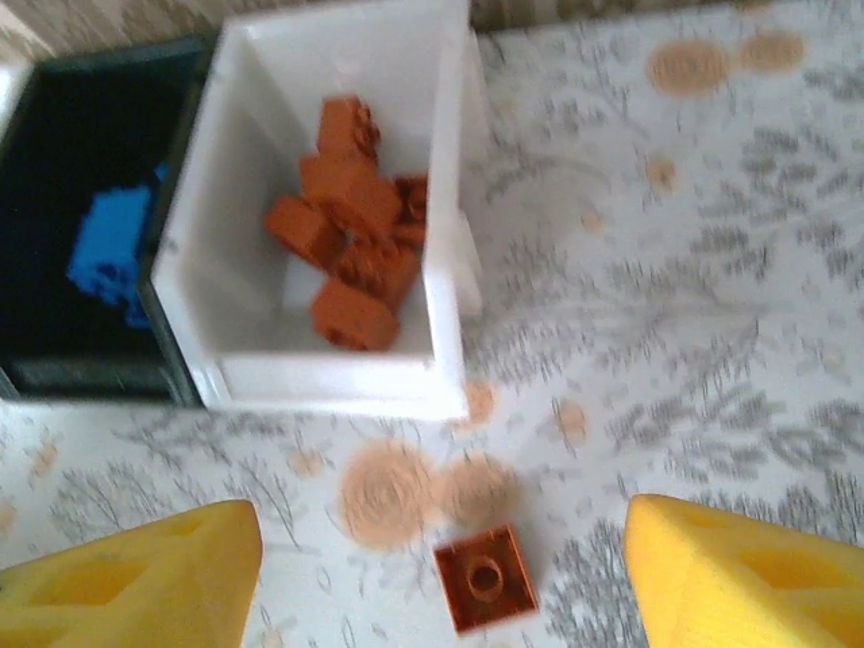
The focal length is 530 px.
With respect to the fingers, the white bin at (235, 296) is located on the left.
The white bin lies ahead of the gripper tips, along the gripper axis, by 156 millimetres.
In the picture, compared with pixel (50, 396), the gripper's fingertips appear lower.
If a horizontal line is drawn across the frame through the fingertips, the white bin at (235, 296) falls above it.
